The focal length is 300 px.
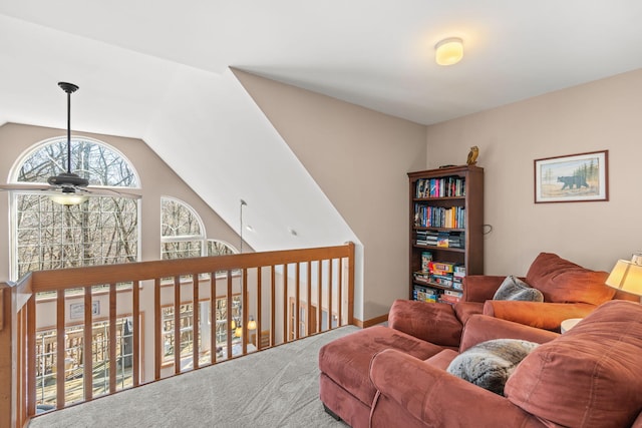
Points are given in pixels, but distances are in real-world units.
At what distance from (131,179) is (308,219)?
3449mm

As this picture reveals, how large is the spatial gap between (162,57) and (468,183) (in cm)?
290

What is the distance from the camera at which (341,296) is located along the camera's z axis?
318cm

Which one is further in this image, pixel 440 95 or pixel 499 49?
pixel 440 95

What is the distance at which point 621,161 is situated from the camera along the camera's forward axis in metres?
2.39

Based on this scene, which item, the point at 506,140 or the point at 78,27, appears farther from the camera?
the point at 506,140

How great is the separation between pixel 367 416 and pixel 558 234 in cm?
245

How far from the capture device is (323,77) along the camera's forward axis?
247 cm

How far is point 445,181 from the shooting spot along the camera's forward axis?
3277 millimetres

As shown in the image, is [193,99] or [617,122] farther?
[193,99]

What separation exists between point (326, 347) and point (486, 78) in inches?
95.0

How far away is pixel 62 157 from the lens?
462 cm

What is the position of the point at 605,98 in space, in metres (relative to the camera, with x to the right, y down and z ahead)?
(2.32, -0.94, 2.45)

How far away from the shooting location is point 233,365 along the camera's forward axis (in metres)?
2.30

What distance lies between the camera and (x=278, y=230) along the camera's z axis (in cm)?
451

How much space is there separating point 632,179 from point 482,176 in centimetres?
112

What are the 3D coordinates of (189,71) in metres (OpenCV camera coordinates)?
(-1.11, -1.20, 2.54)

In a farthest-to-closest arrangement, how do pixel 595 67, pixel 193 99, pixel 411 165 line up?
1. pixel 411 165
2. pixel 193 99
3. pixel 595 67

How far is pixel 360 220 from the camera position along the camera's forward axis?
318 centimetres

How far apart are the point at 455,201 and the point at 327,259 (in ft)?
5.35

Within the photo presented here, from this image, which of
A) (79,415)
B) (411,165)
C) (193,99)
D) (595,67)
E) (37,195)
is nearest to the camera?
(79,415)

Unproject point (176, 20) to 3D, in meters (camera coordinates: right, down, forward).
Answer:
(-0.85, -1.13, 1.76)

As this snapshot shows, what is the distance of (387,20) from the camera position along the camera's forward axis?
68.5 inches
